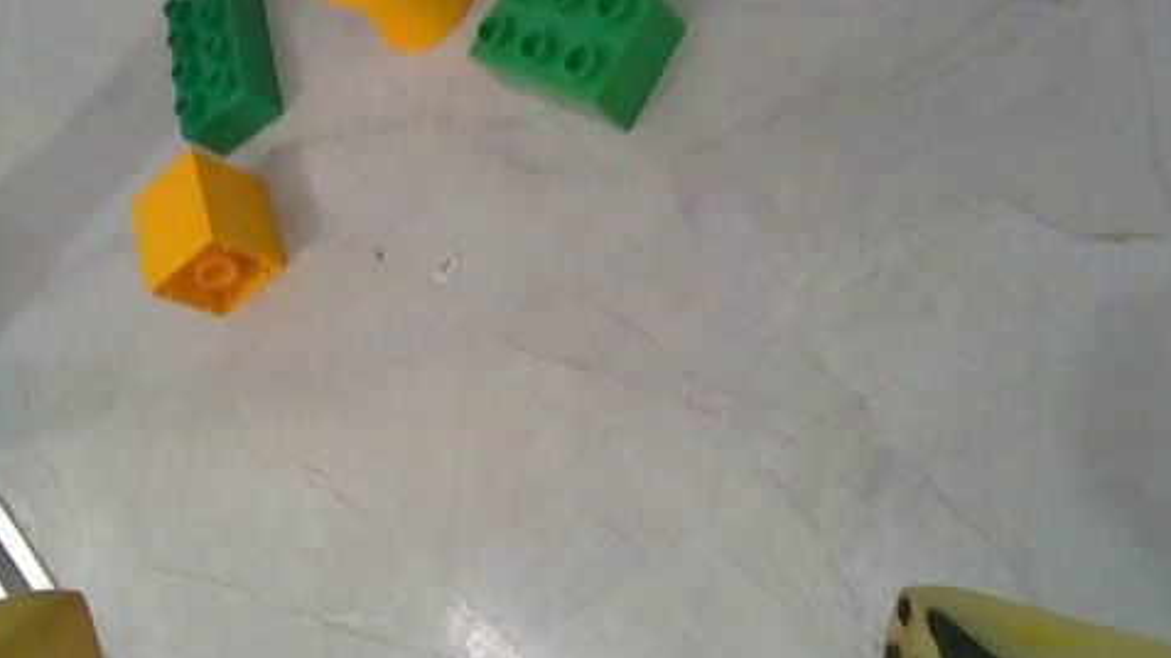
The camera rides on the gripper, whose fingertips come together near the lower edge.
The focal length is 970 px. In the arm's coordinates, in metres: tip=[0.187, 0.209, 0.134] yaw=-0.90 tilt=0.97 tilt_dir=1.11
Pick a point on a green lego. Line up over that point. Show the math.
Green lego: pixel (580, 38)
Where the gripper would land: (825, 651)
Error right in the picture ≈ -0.035 m
Error up in the picture ≈ 0.146 m
Picture right, in the arm's axes = (cos(yaw), sin(yaw)) = (cos(-0.90), sin(-0.90)) = (0.622, -0.783)
Picture up, in the arm's axes = (-sin(yaw), cos(yaw)) = (0.783, 0.622)
Move = error right * picture right + error up * picture up = -0.035 * (0.622, -0.783) + 0.146 * (0.783, 0.622) = (0.093, 0.118) m
Target = tip + move = (0.187, 0.209) + (0.093, 0.118) = (0.280, 0.327) m
Distance to move = sqrt(0.093^2 + 0.118^2) = 0.150 m
Already lined up (within 0.02 m)? 0.150 >= 0.02, so no
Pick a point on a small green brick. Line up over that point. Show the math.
Small green brick: pixel (222, 50)
Where the gripper would land: (825, 651)
Error right in the picture ≈ -0.170 m
Error up in the picture ≈ 0.196 m
Picture right, in the arm's axes = (cos(yaw), sin(yaw)) = (cos(-0.90), sin(-0.90)) = (0.622, -0.783)
Picture up, in the arm's axes = (-sin(yaw), cos(yaw)) = (0.783, 0.622)
Move = error right * picture right + error up * picture up = -0.170 * (0.622, -0.783) + 0.196 * (0.783, 0.622) = (0.048, 0.255) m
Target = tip + move = (0.187, 0.209) + (0.048, 0.255) = (0.235, 0.464) m
Distance to move = sqrt(0.048^2 + 0.255^2) = 0.259 m
Already lined up (within 0.02 m)? 0.259 >= 0.02, so no
